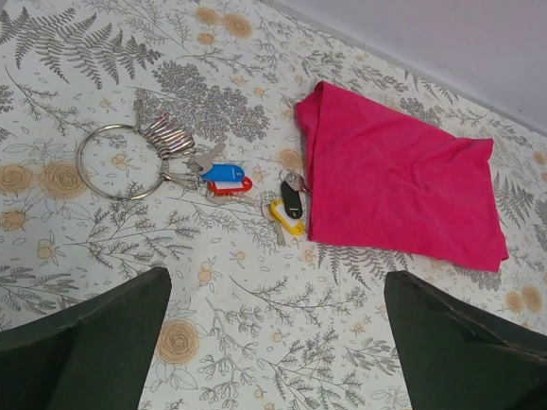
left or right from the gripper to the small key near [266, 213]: left
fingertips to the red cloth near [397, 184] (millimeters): 364
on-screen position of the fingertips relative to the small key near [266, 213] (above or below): below
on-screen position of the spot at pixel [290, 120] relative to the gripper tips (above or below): above
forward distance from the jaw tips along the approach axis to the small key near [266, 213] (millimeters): 195
